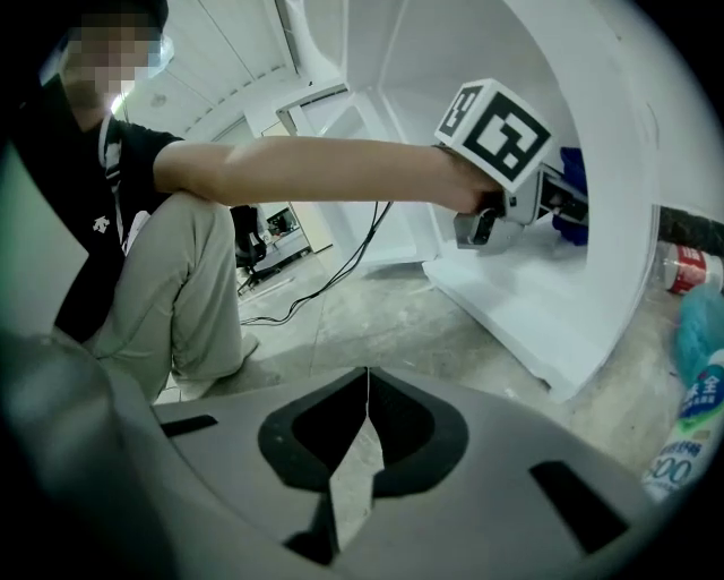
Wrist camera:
Seen from the camera, the point at 337,238 lies at a depth of forty-nine centimetres.
The point at 509,195 is at a depth of eleven centimetres.
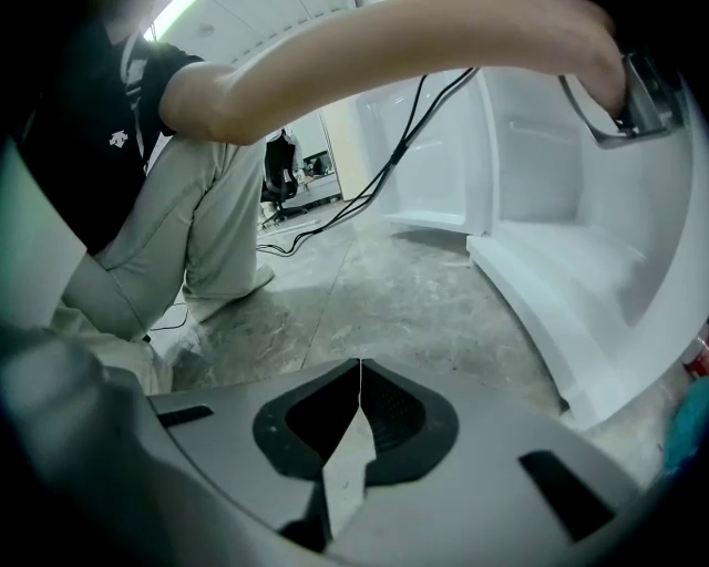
Seen from the camera, the point at 450,249 lies at a depth of thirty-three centimetres.
The point at 304,197 is at a depth of two hundred twenty-five centimetres.
